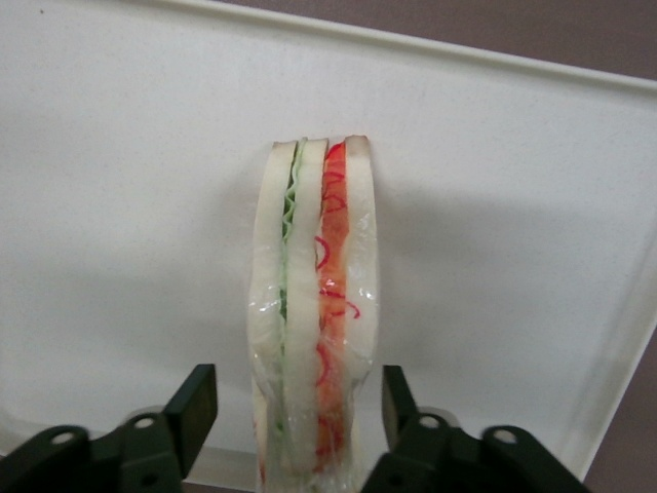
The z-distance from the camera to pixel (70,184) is 202 mm.
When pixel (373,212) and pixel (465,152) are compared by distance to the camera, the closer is pixel (373,212).
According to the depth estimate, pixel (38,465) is 93 mm from the camera.
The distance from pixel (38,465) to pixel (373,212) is 129 mm.
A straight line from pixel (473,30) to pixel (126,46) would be 158 mm long.
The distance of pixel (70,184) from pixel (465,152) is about 199 mm.
